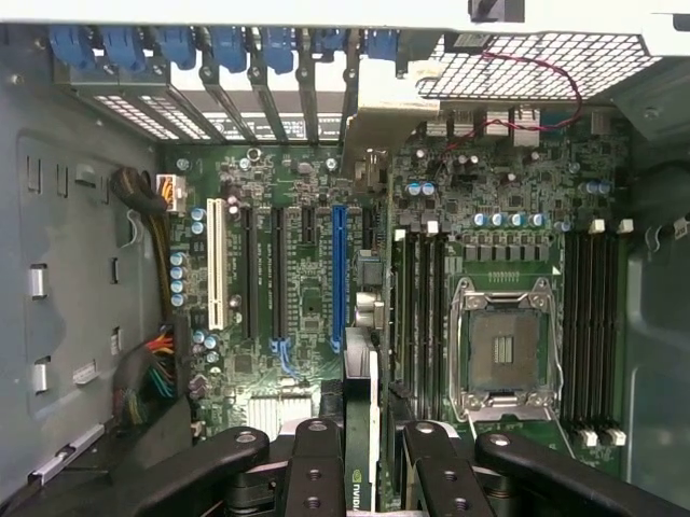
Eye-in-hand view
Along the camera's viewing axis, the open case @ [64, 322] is 7 in out.
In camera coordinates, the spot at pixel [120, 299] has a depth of 9 in.
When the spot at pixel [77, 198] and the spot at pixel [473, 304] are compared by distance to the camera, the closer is the spot at pixel [77, 198].
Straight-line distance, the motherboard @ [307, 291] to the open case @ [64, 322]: 6 in.
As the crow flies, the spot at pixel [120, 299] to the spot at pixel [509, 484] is 9 in.
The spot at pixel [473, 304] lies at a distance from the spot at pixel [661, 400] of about 5 in.
